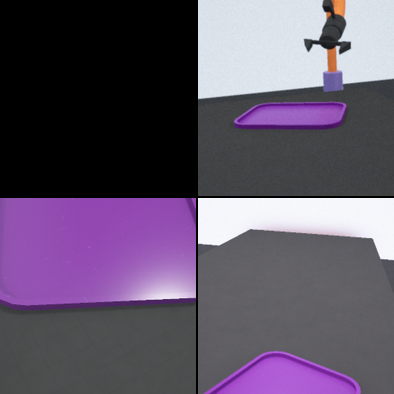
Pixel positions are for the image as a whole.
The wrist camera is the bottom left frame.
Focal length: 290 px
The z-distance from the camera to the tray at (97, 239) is 14 inches.
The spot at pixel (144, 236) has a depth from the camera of 15 inches.
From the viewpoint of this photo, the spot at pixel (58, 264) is 13 inches away.
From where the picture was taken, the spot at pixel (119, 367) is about 11 inches away.
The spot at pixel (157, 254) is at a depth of 14 inches.
